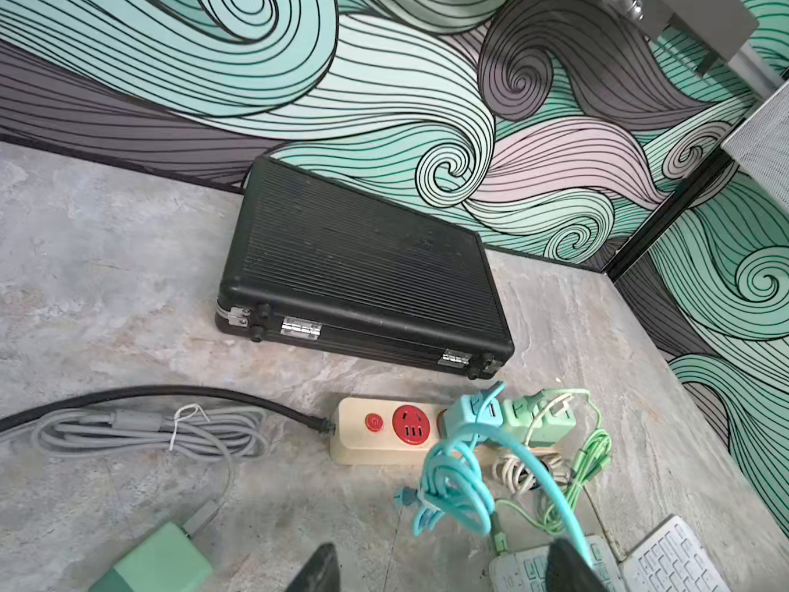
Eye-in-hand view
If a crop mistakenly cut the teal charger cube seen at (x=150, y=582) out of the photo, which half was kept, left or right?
Right.
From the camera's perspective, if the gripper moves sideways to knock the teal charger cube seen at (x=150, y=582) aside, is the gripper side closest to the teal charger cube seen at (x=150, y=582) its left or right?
Left.
